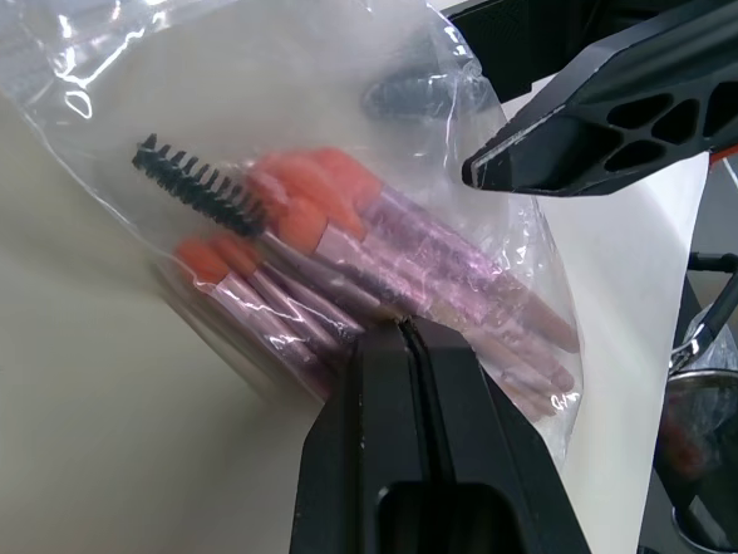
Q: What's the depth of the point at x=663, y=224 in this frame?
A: From where the picture was taken, the point at x=663, y=224 is about 23 cm away.
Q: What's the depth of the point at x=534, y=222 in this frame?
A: From where the picture was taken, the point at x=534, y=222 is about 13 cm away.
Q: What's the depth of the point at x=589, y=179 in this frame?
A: From where the picture was taken, the point at x=589, y=179 is about 9 cm away.
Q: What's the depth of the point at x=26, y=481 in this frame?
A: From where the picture was taken, the point at x=26, y=481 is about 6 cm away.
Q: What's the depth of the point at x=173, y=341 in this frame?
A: From where the picture was taken, the point at x=173, y=341 is about 8 cm away.
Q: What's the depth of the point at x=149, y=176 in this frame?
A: From where the picture was taken, the point at x=149, y=176 is about 8 cm away.
